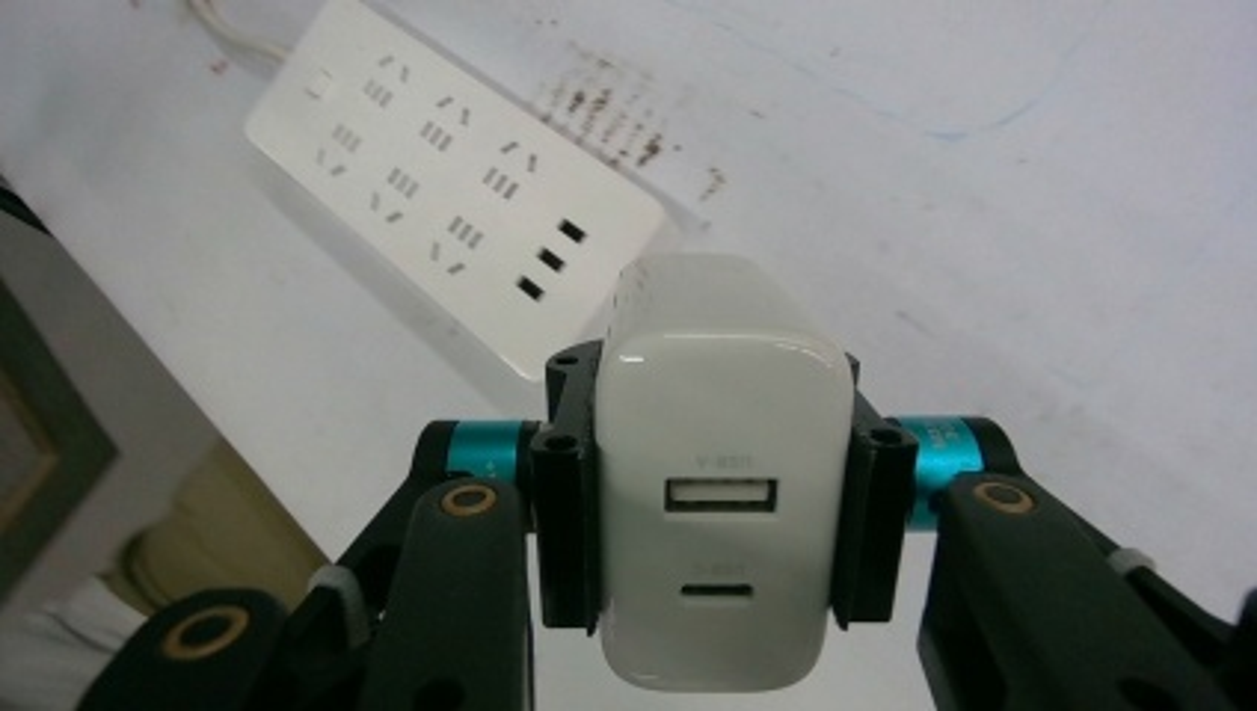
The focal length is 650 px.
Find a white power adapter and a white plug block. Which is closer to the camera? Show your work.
White power adapter: pixel (727, 386), depth ≈ 7.4 cm
White plug block: pixel (496, 214), depth ≈ 26.5 cm
Depths: 7.4 < 26.5
Closer to the camera: white power adapter
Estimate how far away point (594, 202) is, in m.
0.252
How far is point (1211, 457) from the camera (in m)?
0.203
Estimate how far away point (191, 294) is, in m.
0.349
